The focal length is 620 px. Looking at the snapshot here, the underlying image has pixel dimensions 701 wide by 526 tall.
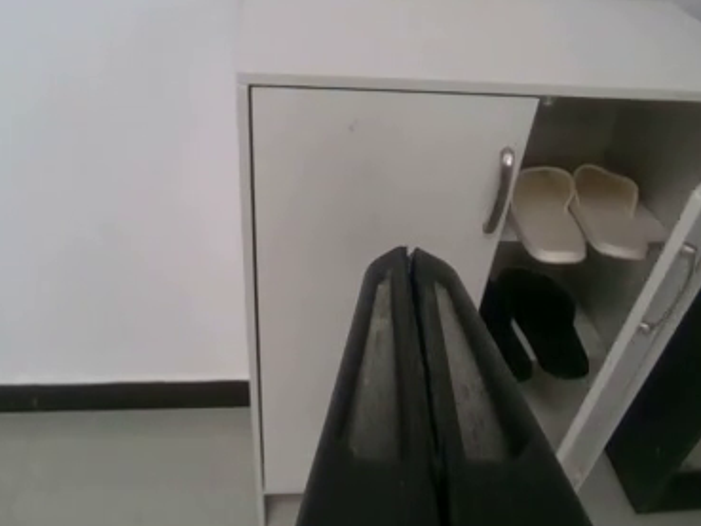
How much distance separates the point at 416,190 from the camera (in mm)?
500

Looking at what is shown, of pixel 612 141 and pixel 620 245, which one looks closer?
pixel 620 245

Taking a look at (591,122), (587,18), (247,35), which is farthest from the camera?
(591,122)

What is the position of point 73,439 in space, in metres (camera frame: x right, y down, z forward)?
(-0.428, 0.273, 0.955)

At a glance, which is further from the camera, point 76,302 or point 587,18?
point 76,302

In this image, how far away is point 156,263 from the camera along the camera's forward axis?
0.835 metres

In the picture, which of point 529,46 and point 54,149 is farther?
point 54,149

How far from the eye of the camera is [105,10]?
0.642 m

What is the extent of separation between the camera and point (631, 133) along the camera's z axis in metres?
0.736

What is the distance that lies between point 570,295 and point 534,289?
0.258 feet

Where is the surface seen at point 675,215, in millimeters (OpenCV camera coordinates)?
(340, -50, 649)

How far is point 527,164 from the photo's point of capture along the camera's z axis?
0.788 m

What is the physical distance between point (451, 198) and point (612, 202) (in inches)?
9.92

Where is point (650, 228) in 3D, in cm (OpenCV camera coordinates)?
(32.1, -3.6, 66.3)

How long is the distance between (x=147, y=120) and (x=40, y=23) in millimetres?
135

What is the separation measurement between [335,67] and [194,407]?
28.32 inches

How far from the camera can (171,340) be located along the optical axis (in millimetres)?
925

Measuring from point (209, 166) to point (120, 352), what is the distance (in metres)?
0.353

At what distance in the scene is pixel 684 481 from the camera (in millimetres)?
877

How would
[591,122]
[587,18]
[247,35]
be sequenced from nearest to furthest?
[247,35] → [587,18] → [591,122]

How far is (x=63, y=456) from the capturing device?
93.6 cm

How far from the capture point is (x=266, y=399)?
638 mm

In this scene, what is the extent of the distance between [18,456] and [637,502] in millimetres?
945
